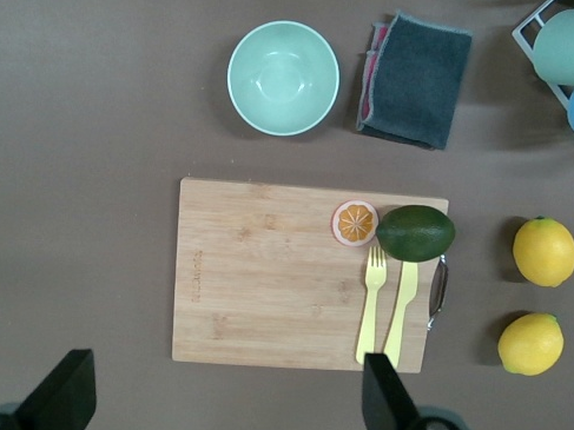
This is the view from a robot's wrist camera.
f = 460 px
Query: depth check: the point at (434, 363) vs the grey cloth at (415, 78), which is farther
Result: the point at (434, 363)
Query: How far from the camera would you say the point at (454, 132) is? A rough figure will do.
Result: 57 centimetres
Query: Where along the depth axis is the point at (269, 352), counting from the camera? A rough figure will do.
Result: 60 centimetres
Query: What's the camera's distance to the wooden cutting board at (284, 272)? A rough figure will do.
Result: 58 centimetres
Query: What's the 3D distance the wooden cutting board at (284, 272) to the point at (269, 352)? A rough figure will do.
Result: 11 centimetres
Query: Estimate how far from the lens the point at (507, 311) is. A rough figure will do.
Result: 63 centimetres
